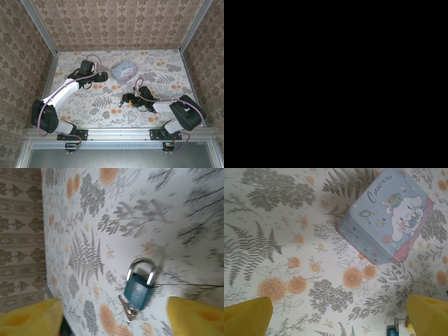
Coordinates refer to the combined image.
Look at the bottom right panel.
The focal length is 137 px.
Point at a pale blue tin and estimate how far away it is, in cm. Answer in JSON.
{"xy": [388, 216], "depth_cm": 23.5}
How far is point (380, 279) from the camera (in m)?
0.293
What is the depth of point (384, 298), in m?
0.288
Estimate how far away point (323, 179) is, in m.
0.294
